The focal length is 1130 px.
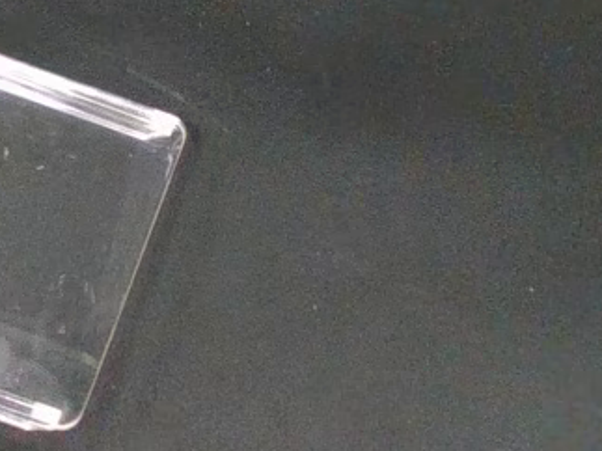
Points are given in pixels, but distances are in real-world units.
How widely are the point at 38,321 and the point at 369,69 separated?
13.0cm

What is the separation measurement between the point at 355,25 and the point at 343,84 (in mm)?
23

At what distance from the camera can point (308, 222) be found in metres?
0.319

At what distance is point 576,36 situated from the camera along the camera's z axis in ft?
1.226

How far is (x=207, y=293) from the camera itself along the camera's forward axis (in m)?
0.302

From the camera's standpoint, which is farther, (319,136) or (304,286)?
(319,136)

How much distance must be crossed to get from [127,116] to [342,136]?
63 millimetres

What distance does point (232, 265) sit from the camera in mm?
308

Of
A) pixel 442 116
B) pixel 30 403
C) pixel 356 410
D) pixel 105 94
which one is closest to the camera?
pixel 30 403

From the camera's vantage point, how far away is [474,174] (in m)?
0.340

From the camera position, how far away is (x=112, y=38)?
0.332m

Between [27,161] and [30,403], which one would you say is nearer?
[30,403]

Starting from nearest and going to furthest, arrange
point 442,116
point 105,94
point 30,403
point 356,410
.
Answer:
point 30,403 → point 356,410 → point 105,94 → point 442,116

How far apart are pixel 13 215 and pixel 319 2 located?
4.77 inches

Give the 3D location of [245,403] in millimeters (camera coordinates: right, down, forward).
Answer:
(-14, 46, 291)

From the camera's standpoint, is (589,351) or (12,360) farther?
(589,351)

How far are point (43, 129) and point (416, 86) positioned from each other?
0.114m

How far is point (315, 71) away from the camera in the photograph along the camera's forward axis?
34.3 centimetres

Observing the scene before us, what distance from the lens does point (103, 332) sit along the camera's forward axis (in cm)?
28.8

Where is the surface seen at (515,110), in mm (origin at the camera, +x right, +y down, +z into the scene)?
(65, -35, 355)

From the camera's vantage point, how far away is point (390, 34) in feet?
1.170

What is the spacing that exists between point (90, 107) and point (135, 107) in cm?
1.3

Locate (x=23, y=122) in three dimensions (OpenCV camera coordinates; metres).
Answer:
(-0.077, -0.029, 0.309)
